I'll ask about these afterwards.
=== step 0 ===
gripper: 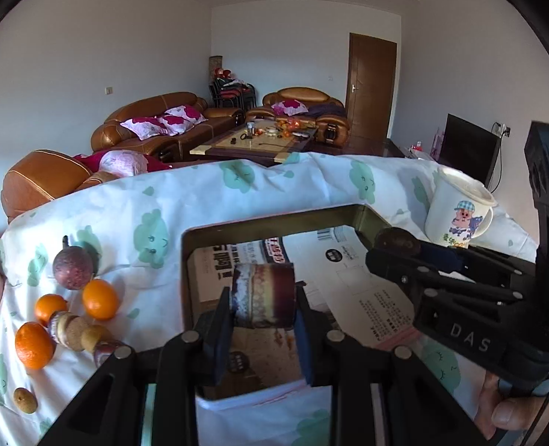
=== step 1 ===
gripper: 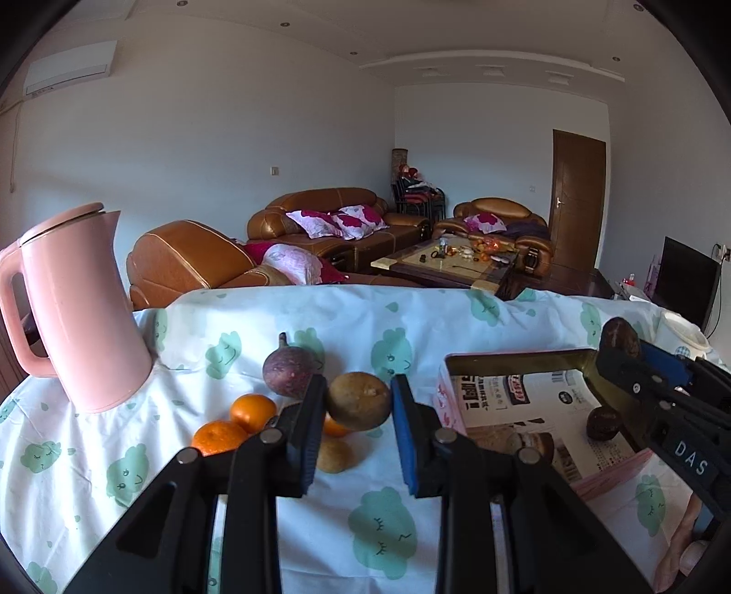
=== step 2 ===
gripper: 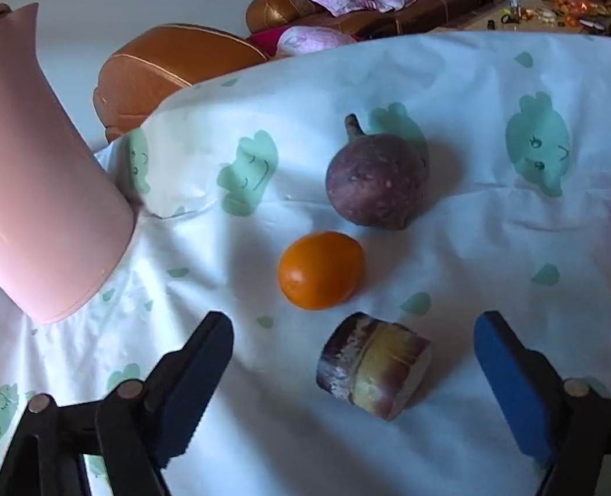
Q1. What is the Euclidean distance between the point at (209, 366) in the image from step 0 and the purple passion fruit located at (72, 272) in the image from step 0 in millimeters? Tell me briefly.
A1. It comes to 202 mm.

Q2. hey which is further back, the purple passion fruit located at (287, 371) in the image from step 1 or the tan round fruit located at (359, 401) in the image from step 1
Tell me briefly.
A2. The purple passion fruit is the farther one.

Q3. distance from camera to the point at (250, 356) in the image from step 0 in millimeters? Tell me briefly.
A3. Estimated at 146 mm.

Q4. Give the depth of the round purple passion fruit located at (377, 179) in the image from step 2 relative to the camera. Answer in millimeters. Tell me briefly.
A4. 158 mm from the camera.

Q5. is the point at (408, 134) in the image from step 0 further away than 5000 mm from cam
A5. No

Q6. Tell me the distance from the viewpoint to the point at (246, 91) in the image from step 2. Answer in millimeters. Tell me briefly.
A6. Around 234 mm.

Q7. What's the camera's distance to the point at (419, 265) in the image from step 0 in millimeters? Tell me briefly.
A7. 113 mm.

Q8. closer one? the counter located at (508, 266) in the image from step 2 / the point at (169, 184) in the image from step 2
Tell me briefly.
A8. The counter located at (508, 266) in the image from step 2, I think.

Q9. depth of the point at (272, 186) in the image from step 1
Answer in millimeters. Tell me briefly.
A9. Roughly 2539 mm from the viewpoint.

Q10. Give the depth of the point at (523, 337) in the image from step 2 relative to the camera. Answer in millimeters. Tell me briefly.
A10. Estimated at 122 mm.

